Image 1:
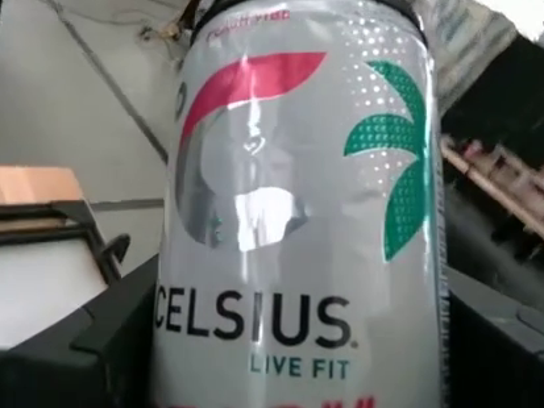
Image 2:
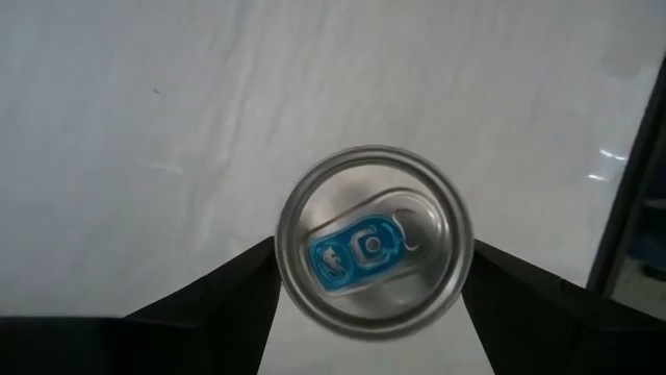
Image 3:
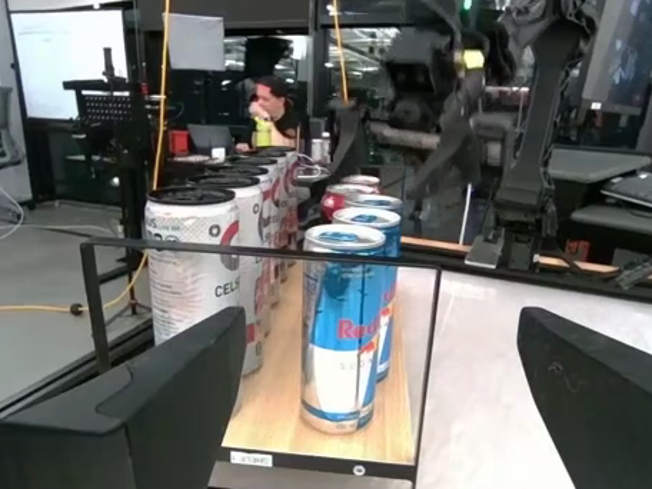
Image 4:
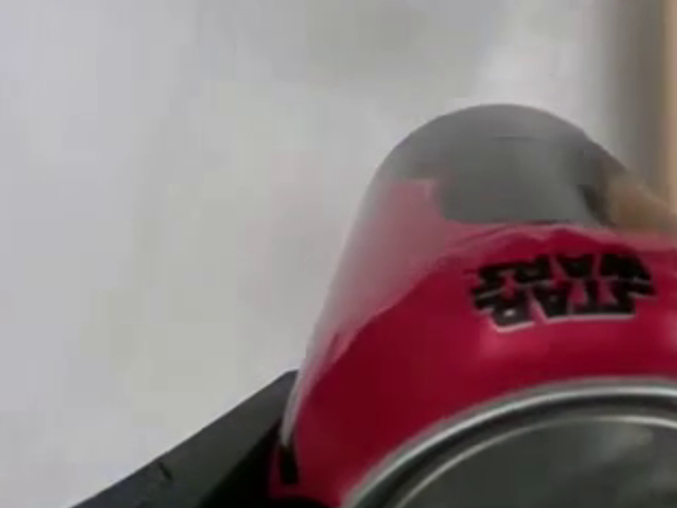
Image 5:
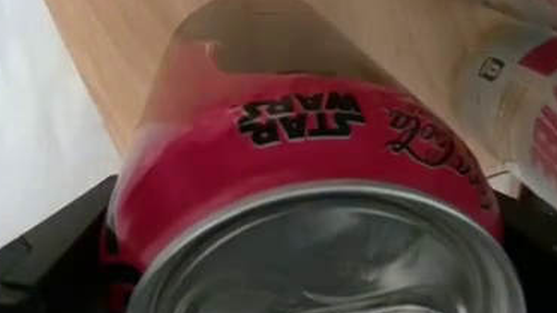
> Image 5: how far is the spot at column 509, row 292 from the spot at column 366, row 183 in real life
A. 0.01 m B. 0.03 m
B
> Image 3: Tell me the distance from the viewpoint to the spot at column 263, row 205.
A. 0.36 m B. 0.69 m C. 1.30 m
A
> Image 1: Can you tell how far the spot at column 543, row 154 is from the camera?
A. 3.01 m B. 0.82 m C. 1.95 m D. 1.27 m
A
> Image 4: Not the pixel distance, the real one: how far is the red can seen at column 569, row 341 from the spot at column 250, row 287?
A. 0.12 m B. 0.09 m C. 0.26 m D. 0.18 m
C
